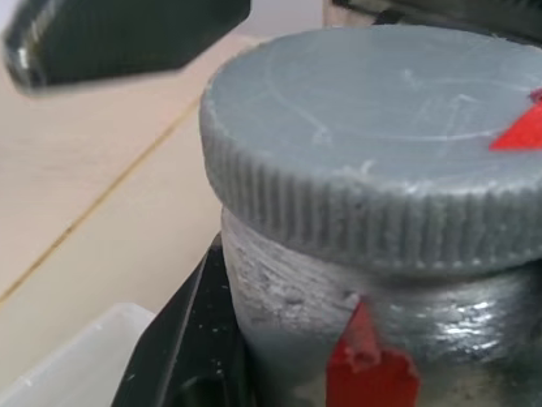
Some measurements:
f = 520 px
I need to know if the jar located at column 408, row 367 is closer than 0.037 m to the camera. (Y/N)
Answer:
N.
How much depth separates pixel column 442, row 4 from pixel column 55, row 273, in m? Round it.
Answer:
0.24 m.
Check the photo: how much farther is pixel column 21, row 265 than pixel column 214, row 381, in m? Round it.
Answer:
0.28 m.
